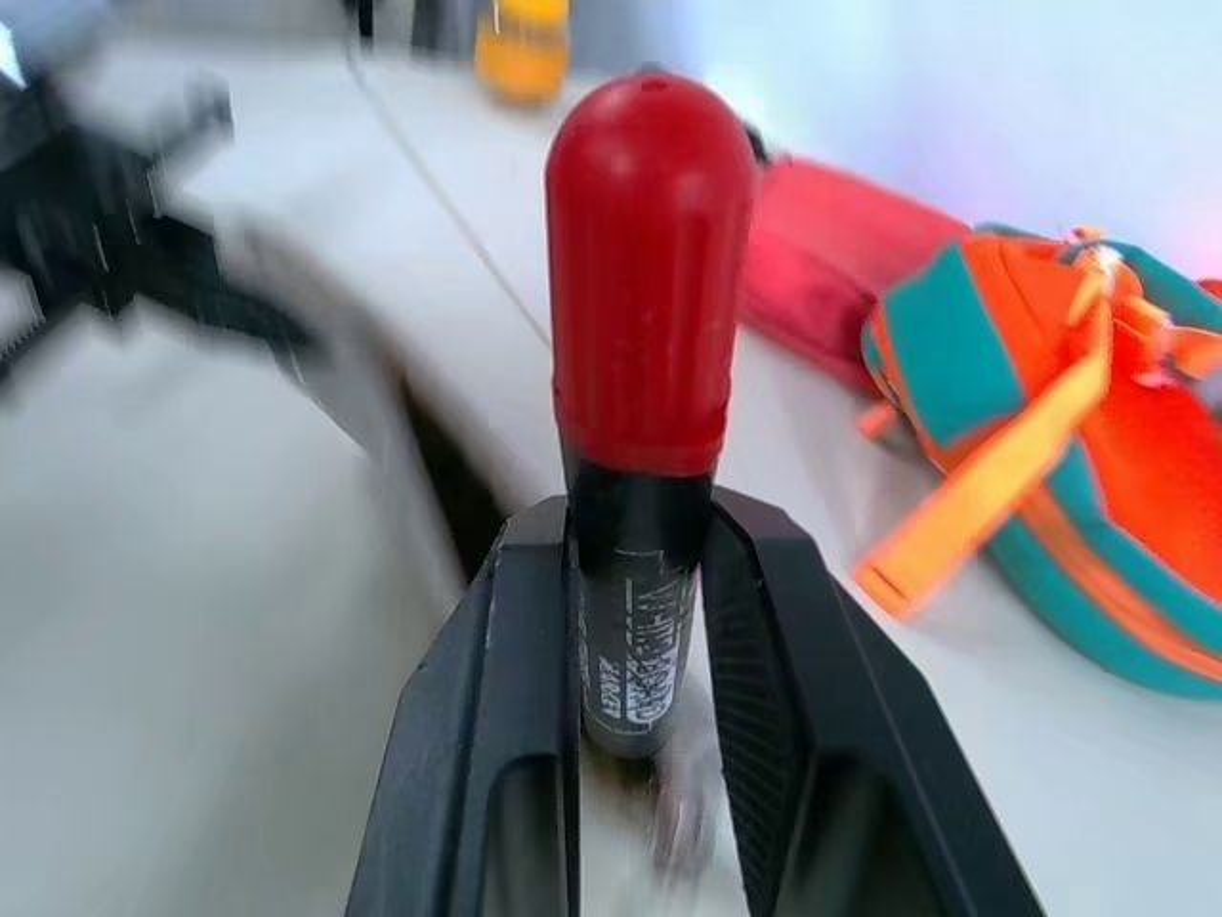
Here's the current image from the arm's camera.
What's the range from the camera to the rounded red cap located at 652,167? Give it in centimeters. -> About 6.5 centimeters
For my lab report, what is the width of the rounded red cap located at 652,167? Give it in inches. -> About 0.7 inches
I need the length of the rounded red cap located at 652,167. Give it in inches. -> About 1.5 inches
